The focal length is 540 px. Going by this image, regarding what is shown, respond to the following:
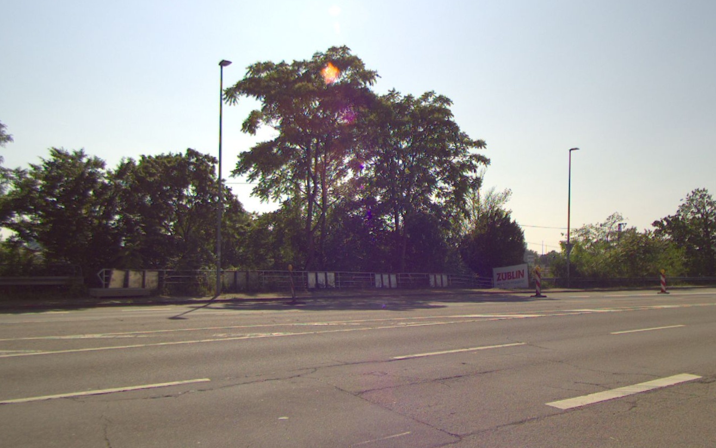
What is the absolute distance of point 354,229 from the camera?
121 ft

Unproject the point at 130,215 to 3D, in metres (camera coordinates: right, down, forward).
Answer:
(-9.88, -0.35, 23.76)

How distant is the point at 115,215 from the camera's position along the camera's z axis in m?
28.1

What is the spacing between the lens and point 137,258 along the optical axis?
2351 cm

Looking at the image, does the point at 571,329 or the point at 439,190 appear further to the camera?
the point at 439,190

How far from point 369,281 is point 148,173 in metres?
13.6

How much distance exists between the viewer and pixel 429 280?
35.6 metres

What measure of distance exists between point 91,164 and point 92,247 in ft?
11.4

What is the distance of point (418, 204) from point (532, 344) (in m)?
31.0

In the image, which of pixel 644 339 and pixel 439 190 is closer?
pixel 644 339

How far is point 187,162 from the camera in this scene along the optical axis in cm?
2836

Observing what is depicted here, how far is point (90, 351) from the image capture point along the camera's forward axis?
787cm

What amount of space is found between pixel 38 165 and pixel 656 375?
2623cm

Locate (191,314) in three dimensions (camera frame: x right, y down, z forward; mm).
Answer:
(-4197, 2200, 13558)

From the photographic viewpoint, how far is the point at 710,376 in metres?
6.81

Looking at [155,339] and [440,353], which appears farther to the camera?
[155,339]

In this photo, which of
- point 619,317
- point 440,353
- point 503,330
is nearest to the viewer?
point 440,353

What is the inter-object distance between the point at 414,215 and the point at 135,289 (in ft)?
56.3

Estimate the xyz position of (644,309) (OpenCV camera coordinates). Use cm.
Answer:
(885, 252, 1609)

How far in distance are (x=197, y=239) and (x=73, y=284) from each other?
818cm

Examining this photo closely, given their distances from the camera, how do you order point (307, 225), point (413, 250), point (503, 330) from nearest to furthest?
point (503, 330), point (307, 225), point (413, 250)

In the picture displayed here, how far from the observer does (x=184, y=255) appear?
25142mm

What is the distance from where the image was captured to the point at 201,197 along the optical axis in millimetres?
28243
